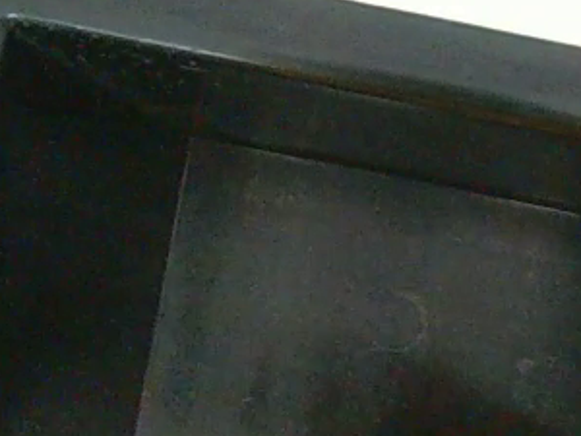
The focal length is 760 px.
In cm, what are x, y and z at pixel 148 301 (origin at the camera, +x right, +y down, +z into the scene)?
(-2.8, 1.7, 15.4)

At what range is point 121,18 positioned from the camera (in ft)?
0.28

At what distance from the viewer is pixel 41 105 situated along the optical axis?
0.324ft

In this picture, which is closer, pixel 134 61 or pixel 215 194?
pixel 134 61

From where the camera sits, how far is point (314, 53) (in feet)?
0.28

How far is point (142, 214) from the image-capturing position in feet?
0.47

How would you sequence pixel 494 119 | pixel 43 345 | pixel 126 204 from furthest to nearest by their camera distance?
pixel 126 204
pixel 43 345
pixel 494 119

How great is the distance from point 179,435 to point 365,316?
46 millimetres

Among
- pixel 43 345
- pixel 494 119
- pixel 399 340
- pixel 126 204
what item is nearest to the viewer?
pixel 494 119

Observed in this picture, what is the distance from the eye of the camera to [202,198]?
6.37 inches

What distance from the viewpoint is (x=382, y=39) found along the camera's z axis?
8.3 cm

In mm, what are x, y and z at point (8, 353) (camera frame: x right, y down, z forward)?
(-36, 18, 101)

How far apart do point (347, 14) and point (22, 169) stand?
0.04 metres

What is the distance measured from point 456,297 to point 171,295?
5.9 cm

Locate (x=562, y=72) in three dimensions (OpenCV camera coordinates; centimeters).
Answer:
(2.9, -1.6, 8.1)

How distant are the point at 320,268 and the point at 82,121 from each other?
6.3 cm

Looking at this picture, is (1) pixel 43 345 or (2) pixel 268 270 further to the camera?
(2) pixel 268 270

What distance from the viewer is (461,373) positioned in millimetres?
153

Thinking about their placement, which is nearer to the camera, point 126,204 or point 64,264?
point 64,264

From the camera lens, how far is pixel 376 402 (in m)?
0.15

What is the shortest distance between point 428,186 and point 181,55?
8.0 centimetres

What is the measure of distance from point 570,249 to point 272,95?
8.3 cm

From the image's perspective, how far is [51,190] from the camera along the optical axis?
105 millimetres
